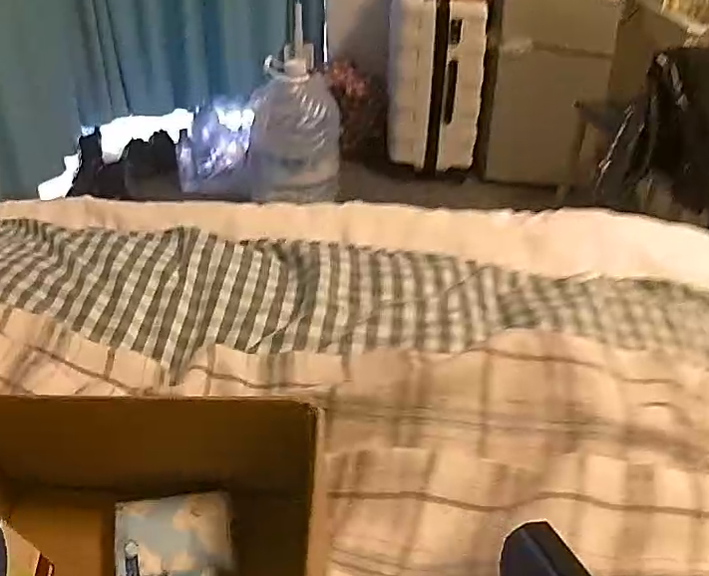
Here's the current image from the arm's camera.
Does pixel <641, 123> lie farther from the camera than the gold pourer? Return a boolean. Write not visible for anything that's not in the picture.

not visible

Who is nearer to the camera, pixel <679, 29> or pixel <400, 528>?

Pixel <400, 528>

